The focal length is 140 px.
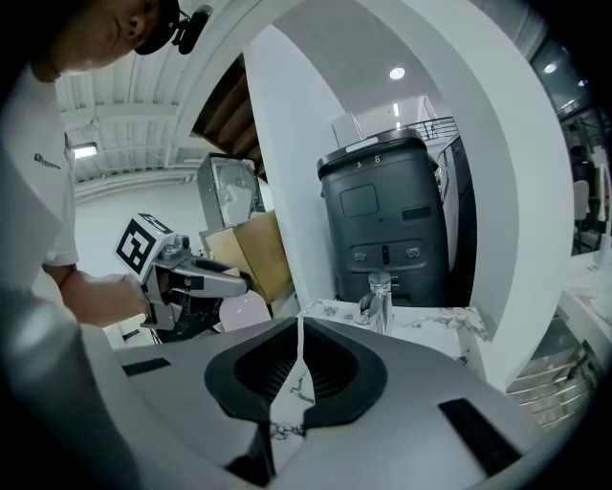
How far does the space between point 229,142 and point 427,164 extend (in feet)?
8.131

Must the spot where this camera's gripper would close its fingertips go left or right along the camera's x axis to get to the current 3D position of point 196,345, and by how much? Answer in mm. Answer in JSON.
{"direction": "left", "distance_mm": 47}

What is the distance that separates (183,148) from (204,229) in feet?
5.378

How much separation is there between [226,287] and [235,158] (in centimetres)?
176.1

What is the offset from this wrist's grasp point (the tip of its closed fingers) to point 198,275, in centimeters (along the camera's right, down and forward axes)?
(-12.4, -1.6, 4.9)

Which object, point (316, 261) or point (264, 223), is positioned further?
point (316, 261)

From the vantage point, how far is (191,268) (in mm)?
163

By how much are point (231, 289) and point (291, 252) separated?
0.617m

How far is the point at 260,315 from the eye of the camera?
0.201 m

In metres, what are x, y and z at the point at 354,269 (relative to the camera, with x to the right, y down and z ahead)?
(0.252, 0.119, 0.687)

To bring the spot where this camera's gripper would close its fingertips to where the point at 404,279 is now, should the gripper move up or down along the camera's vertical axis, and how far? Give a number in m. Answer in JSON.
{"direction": "down", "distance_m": 0.100}

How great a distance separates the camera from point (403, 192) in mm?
490

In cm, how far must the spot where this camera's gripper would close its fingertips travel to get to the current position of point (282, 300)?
108.0

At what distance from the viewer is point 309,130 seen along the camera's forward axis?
0.982 metres

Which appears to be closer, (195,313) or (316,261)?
(195,313)

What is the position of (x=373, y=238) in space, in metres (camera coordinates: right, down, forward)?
(0.308, -0.029, 0.598)

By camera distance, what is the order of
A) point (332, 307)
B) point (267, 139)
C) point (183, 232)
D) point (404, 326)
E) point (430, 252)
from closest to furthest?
point (404, 326) < point (332, 307) < point (430, 252) < point (267, 139) < point (183, 232)

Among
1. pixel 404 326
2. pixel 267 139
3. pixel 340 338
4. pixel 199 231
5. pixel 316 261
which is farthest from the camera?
pixel 199 231

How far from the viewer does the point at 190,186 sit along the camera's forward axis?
8.362ft

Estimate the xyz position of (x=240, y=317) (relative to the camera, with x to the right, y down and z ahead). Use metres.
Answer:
(-0.090, 0.103, 0.186)

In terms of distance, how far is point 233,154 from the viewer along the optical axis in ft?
6.393

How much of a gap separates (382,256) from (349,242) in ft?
0.546

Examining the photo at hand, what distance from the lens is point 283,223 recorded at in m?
0.770

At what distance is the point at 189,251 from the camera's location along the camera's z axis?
0.664ft

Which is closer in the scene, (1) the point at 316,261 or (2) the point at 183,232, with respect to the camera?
(1) the point at 316,261

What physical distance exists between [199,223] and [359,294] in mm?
3277

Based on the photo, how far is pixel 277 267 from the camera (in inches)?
32.64
